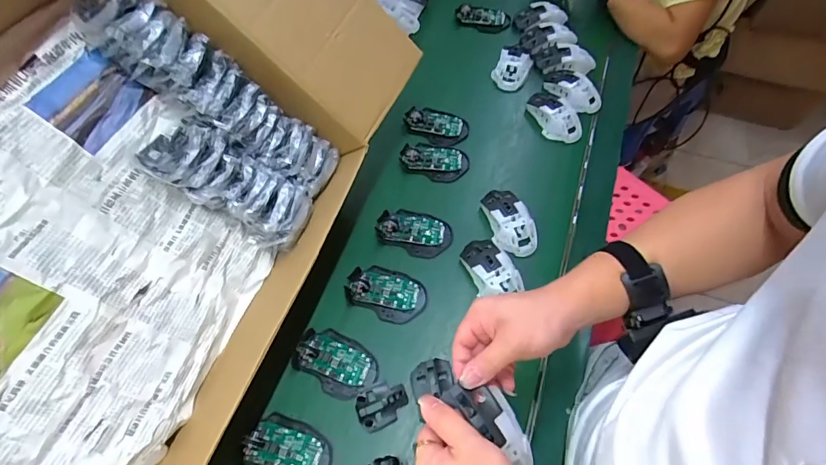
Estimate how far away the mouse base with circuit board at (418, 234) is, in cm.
68.7
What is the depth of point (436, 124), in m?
0.781
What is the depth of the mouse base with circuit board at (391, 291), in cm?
64.2
